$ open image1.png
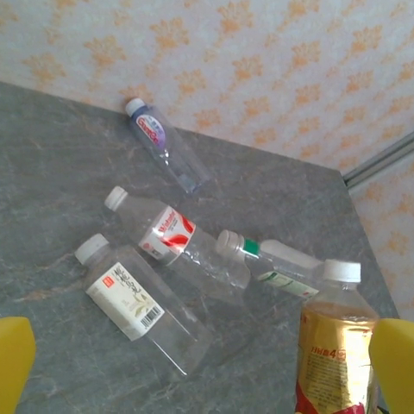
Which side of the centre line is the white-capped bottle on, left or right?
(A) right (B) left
(B)

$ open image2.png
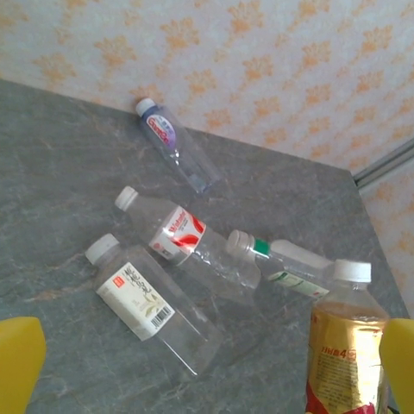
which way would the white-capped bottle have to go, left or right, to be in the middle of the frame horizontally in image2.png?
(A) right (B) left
(A)

